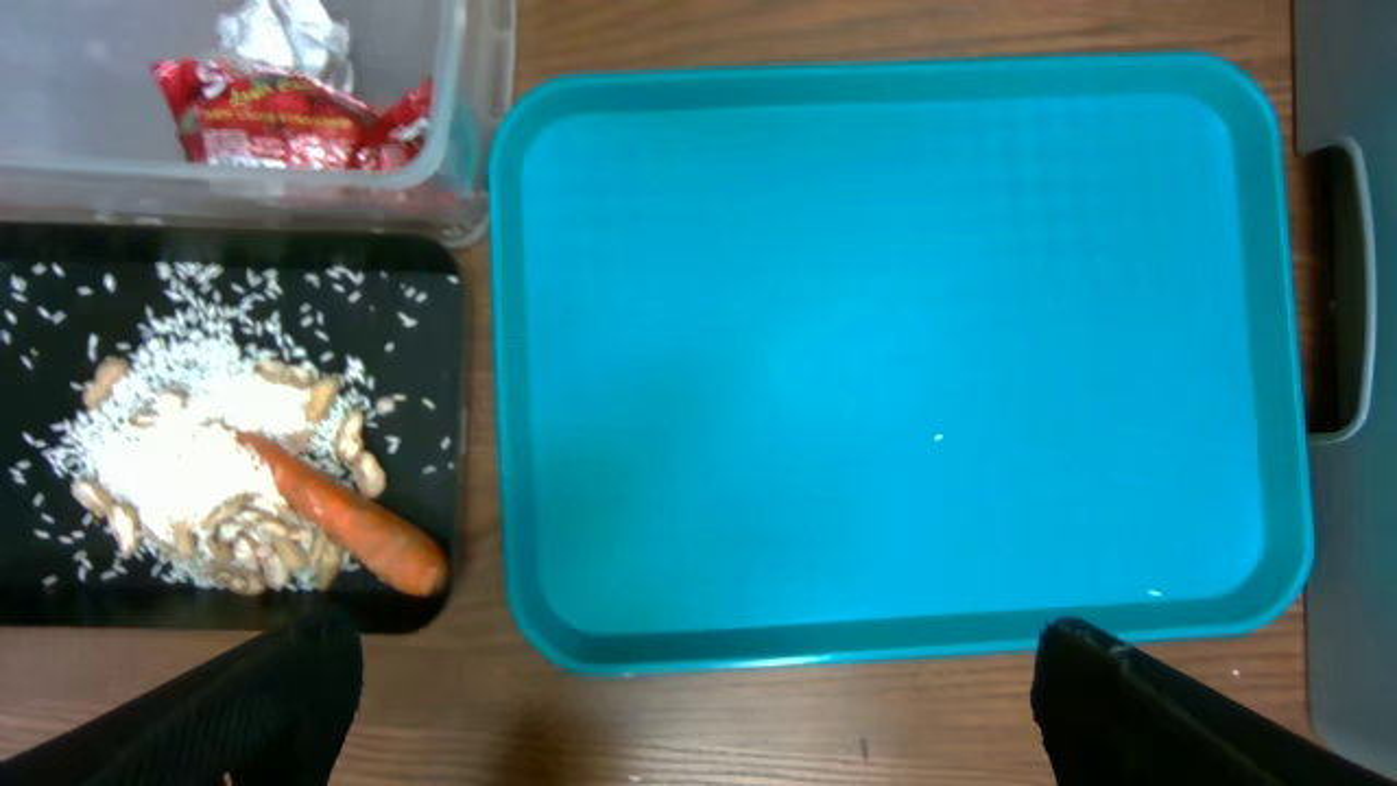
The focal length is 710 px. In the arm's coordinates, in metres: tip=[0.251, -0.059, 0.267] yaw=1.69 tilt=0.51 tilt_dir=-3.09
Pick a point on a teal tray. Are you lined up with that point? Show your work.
Teal tray: at (904, 415)
Where the gripper would land: (676, 486)
Gap right in the picture ≈ 0.118 m
Gap up in the picture ≈ 0.038 m
Picture right, in the arm's axes = (cos(yaw), sin(yaw)) = (cos(1.69), sin(1.69)) = (-0.119, 0.993)
Picture up, in the arm's axes = (-sin(yaw), cos(yaw)) = (-0.993, -0.119)
Move = gap right × picture right + gap up × picture up = 0.118 × (-0.119, 0.993) + 0.038 × (-0.993, -0.119) = (-0.052, 0.113) m
Target = tip + move = (0.251, -0.059) + (-0.052, 0.113) = (0.199, 0.054) m
Length of the move = √((-0.052)² + 0.113²) = 0.124 m
Lined up (within 0.02 m)? 0.124 ≥ 0.02, so no
